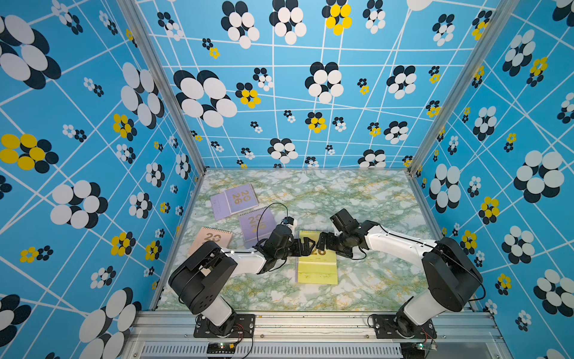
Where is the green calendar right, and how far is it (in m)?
(320, 267), 0.871 m
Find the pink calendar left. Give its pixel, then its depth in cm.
(222, 237), 95.8 cm
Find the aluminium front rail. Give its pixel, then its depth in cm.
(278, 334), 74.5 cm
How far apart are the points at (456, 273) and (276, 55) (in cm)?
88.3
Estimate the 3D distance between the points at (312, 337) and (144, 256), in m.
0.665
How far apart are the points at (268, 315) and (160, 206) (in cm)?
60.7
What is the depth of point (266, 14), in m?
0.738
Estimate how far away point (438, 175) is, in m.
1.061
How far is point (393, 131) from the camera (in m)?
1.090
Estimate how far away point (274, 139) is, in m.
1.122
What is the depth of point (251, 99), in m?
0.962
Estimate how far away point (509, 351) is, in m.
0.708
